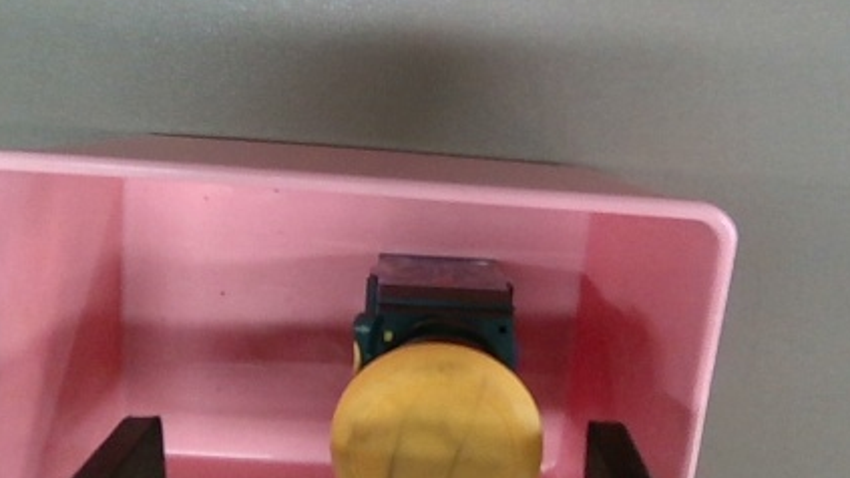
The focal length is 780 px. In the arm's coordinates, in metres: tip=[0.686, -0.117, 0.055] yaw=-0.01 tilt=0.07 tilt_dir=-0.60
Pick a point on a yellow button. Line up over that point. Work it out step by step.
Yellow button: at (435, 432)
Where the gripper would land: (381, 446)
Error right in the picture: about 0.010 m
Error up in the picture: about 0.015 m
Picture right, in the arm's axes = (cos(yaw), sin(yaw)) = (cos(-0.01), sin(-0.01)) = (1.000, -0.010)
Picture up, in the arm's axes = (-sin(yaw), cos(yaw)) = (0.010, 1.000)
Move = error right * picture right + error up * picture up = 0.010 * (1.000, -0.010) + 0.015 * (0.010, 1.000) = (0.010, 0.015) m
Target = tip + move = (0.686, -0.117) + (0.010, 0.015) = (0.696, -0.102) m
Distance to move = sqrt(0.010^2 + 0.015^2) = 0.018 m
Lined up already (within 0.02 m)? 0.018 < 0.02, so yes
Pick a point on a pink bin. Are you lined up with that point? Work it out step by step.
Pink bin: at (175, 280)
Where the gripper would land: (381, 446)
Error right in the picture: about -0.055 m
Error up in the picture: about 0.020 m
Picture right, in the arm's axes = (cos(yaw), sin(yaw)) = (cos(-0.01), sin(-0.01)) = (1.000, -0.010)
Picture up, in the arm's axes = (-sin(yaw), cos(yaw)) = (0.010, 1.000)
Move = error right * picture right + error up * picture up = -0.055 * (1.000, -0.010) + 0.020 * (0.010, 1.000) = (-0.055, 0.021) m
Target = tip + move = (0.686, -0.117) + (-0.055, 0.021) = (0.631, -0.096) m
Distance to move = sqrt((-0.055)^2 + 0.021^2) = 0.059 m
Lined up (within 0.02 m)? 0.059 >= 0.02, so no
